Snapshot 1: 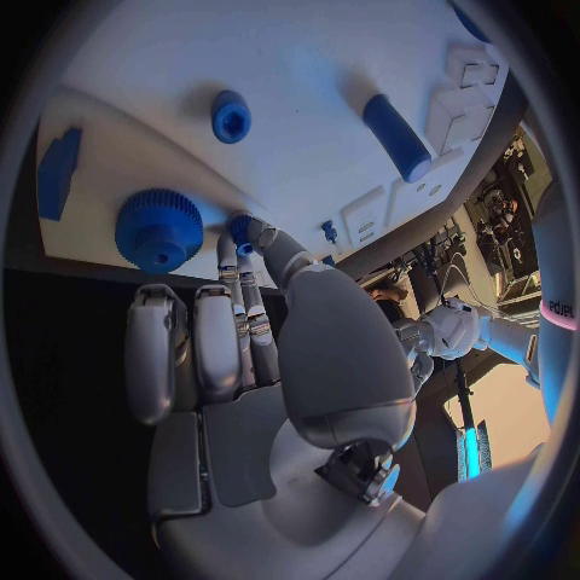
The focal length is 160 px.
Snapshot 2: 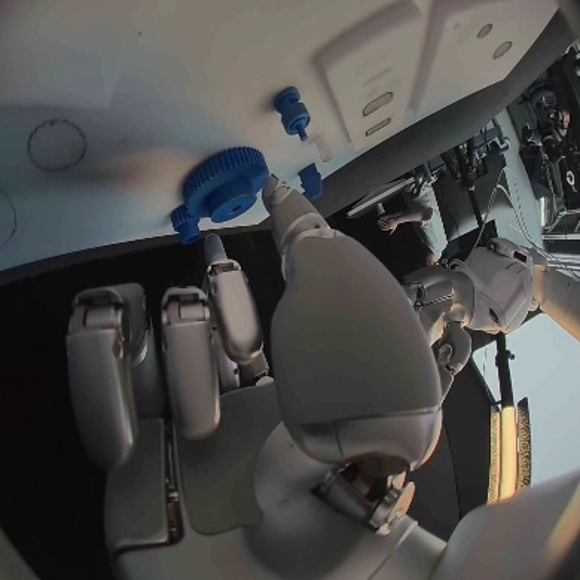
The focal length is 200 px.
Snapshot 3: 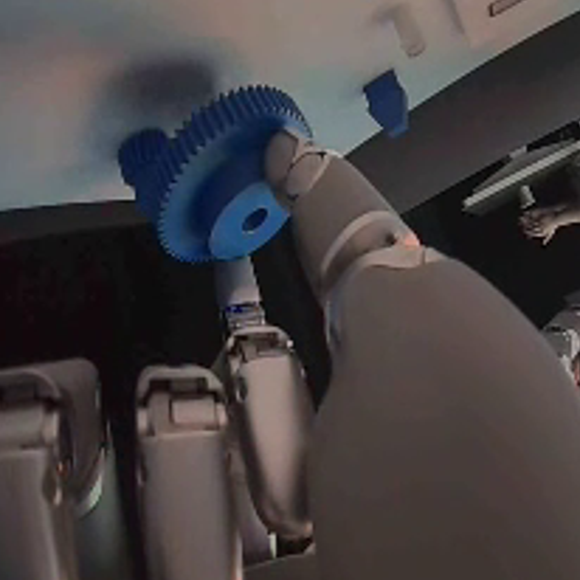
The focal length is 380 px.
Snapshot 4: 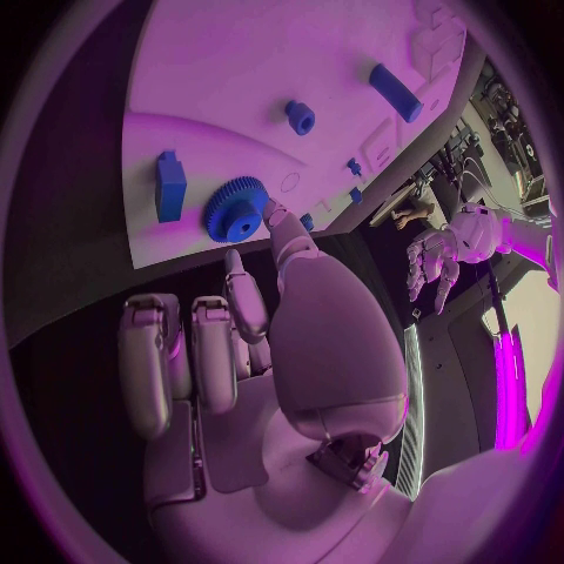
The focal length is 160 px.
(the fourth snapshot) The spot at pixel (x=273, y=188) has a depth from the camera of 6.0 inches.
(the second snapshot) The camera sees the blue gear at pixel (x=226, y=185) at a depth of 4.5 inches.
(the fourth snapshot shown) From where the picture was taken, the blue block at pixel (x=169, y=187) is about 2.4 inches away.
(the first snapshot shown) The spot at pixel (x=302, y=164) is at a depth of 3.9 inches.
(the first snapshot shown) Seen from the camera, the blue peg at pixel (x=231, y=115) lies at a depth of 1.7 inches.
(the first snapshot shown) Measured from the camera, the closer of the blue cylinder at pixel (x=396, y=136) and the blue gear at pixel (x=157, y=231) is the blue cylinder.
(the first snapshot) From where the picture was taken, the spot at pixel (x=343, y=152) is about 3.8 inches away.
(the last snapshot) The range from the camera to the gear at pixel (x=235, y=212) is 4.8 inches.
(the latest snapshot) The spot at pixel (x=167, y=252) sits 5.0 inches from the camera.
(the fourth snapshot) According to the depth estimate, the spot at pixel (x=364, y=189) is 12.5 inches from the camera.
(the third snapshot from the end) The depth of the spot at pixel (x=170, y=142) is 2.9 inches.
